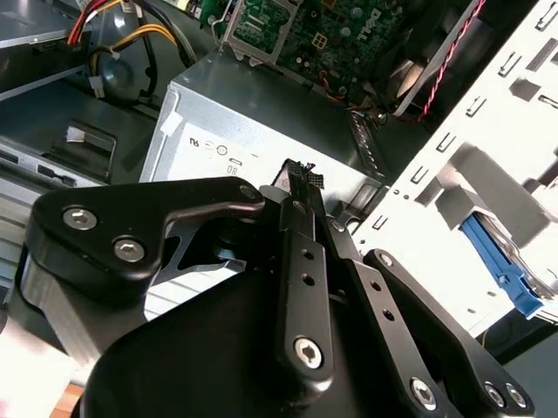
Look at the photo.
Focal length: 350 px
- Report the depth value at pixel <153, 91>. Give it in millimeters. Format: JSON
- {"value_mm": 340}
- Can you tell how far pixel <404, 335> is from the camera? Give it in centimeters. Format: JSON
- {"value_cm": 7.9}
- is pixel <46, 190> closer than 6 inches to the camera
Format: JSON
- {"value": false}
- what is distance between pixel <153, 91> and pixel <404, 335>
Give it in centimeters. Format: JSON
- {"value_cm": 33.5}
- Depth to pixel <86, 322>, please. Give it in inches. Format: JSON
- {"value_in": 2.6}
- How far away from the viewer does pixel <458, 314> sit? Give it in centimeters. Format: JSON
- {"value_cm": 50.1}
